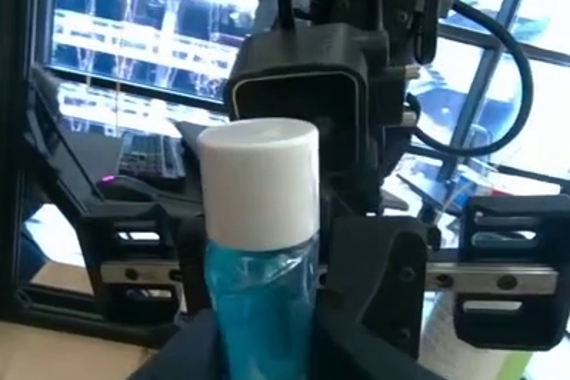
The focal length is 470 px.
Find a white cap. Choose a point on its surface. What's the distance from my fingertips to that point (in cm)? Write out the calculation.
Where the fingertips would meet: at (271, 324), depth ≈ 10.9 cm
White cap: at (257, 159), depth ≈ 8.0 cm
Ahead = object depth − fingertip depth = 8.0 − 10.9 = -2.9 cm
Right of the fingertips ≈ -0.5 cm
Down from the fingertips ≈ -3.3 cm
Straight-line distance = √(ahead² + right² + down²) = √((-2.9)² + (-0.5)² + (-3.3)²) = 4.4 cm
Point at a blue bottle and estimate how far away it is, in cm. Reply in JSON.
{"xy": [257, 345], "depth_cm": 9.3}
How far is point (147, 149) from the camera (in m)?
1.179
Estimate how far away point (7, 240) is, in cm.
54.1
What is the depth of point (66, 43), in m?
3.307
